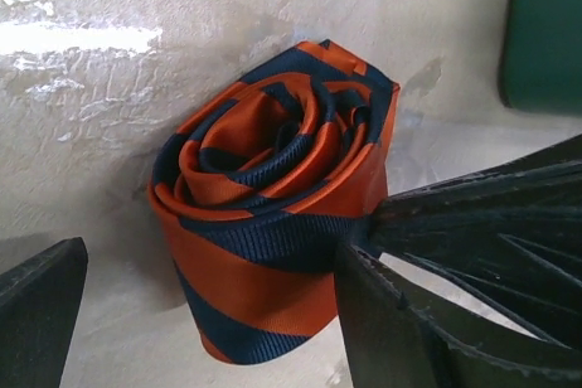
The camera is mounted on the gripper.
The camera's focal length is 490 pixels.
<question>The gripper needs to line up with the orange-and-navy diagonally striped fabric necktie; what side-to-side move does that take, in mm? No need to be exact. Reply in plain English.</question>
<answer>The off-center distance of the orange-and-navy diagonally striped fabric necktie from the gripper centerline is 17 millimetres to the right.</answer>
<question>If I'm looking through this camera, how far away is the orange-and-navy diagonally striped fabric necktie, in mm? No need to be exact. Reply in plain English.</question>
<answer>In this image, the depth of the orange-and-navy diagonally striped fabric necktie is roughly 135 millimetres.</answer>
